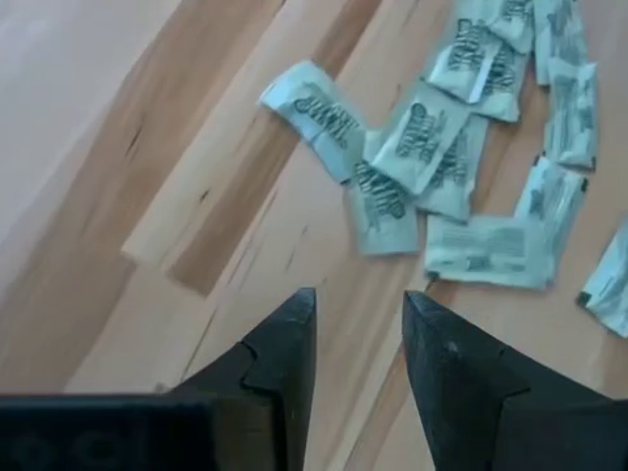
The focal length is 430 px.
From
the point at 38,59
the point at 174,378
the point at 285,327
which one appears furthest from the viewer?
the point at 38,59

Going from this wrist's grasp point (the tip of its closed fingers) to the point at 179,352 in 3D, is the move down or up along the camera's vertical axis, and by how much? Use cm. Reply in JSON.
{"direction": "down", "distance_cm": 3.0}

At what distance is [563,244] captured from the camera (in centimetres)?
21.4

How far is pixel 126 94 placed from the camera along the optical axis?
20.2cm

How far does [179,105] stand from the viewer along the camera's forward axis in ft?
0.670

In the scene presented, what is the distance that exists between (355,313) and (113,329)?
10.5 cm

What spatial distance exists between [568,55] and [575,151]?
0.191 ft

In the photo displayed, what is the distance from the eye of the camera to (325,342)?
0.190 m

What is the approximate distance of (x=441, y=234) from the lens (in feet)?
0.674

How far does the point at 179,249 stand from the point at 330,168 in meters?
0.080

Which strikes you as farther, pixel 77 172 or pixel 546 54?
pixel 546 54

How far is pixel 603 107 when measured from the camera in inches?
9.30

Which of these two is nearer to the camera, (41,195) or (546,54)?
(41,195)

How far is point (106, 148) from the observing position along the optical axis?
0.642 feet

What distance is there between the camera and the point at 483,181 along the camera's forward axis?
0.216 m

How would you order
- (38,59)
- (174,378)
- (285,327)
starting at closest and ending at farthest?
(285,327)
(174,378)
(38,59)

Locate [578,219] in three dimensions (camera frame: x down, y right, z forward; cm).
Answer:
(-0.9, 14.0, 21.9)

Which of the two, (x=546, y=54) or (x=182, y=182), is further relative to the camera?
(x=546, y=54)

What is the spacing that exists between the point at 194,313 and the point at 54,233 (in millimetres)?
69

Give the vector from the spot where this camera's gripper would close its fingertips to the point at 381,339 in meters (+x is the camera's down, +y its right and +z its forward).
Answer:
(0.028, 0.018, 0.085)

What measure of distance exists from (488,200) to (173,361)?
16.8 cm

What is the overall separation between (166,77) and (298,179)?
8.1 cm

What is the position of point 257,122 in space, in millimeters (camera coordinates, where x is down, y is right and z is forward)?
(-55, -28, 208)

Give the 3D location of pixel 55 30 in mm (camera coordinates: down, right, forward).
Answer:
(-97, -123, 204)

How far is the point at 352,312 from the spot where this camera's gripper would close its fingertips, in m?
0.087

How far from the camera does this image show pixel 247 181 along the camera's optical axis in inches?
7.91

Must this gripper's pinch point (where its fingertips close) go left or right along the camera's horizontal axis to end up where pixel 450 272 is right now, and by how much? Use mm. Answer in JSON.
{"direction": "right", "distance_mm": 53}
